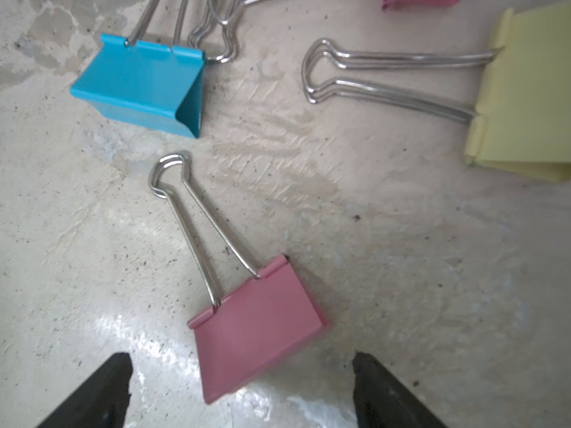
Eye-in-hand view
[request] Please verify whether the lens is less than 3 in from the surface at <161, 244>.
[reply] no
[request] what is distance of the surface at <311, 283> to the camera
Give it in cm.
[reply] That's 11.8 cm.
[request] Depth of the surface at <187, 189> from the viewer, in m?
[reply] That's 0.121 m.
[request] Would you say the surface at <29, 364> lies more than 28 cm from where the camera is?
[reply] no
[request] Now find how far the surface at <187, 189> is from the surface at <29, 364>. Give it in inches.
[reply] About 4.8 in.
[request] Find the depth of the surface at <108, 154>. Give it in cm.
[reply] Estimated at 12.5 cm.
